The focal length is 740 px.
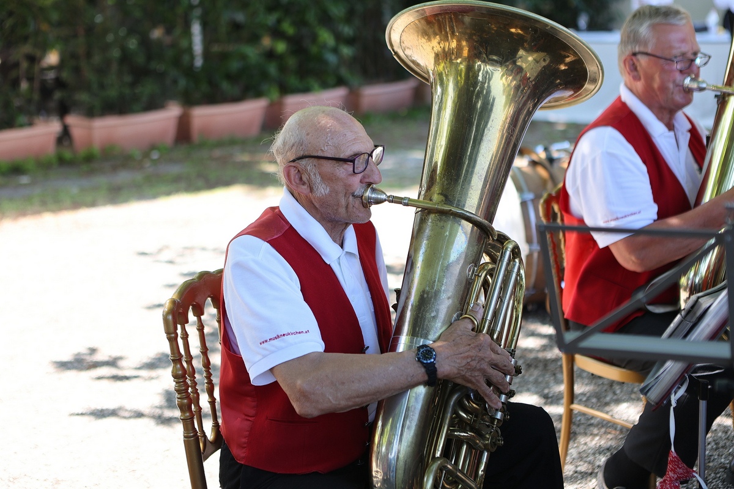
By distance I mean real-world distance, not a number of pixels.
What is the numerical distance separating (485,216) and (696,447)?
913mm

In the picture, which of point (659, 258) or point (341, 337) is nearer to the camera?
point (341, 337)

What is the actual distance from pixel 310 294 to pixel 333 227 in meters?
0.20

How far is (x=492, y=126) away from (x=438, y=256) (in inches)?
14.8

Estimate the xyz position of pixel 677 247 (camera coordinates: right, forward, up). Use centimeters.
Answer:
(88, 208, -1)

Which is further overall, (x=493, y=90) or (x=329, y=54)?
(x=329, y=54)

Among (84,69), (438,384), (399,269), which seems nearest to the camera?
(438,384)

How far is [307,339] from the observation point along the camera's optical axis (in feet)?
5.18

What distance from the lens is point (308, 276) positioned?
1696mm

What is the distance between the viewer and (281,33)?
31.8 feet

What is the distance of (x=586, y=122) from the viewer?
7.18m

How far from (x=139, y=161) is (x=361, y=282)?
20.8 feet

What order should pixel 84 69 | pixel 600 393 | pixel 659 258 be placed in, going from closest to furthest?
pixel 659 258, pixel 600 393, pixel 84 69

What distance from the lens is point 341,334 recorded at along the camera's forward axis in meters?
1.72

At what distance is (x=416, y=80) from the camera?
36.7 ft

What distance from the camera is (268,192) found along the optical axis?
6379 mm

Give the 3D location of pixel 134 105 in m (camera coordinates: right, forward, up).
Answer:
(-2.64, 8.35, 1.58)

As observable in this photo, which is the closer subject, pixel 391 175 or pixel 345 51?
pixel 391 175

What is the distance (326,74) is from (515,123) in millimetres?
8402

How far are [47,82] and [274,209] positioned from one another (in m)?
7.63

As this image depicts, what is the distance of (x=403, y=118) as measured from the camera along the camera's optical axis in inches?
395

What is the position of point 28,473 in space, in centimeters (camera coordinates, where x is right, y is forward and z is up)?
(-120, 260, -81)

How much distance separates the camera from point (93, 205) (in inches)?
238
